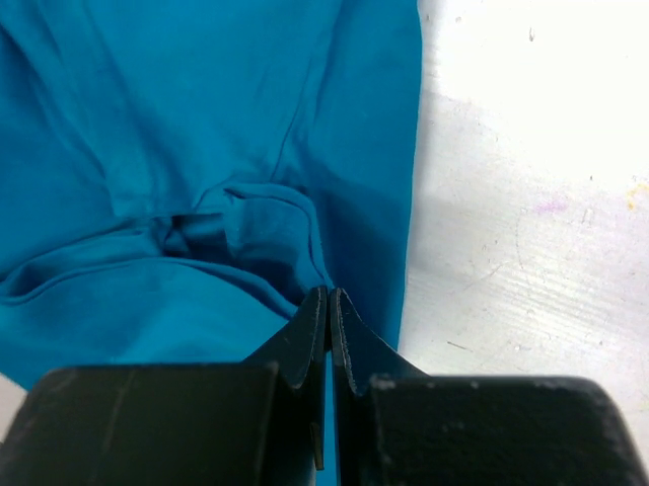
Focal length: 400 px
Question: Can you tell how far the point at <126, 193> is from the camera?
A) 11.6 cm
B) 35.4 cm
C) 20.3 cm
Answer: C) 20.3 cm

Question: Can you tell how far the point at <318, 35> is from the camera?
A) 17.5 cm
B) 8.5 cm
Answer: A) 17.5 cm

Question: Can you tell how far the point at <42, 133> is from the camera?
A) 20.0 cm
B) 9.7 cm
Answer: A) 20.0 cm

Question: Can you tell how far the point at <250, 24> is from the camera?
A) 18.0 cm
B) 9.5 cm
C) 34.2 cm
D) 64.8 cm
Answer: A) 18.0 cm

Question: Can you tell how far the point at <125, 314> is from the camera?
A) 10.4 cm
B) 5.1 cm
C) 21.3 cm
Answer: C) 21.3 cm

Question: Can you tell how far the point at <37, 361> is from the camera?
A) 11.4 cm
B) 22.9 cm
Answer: B) 22.9 cm

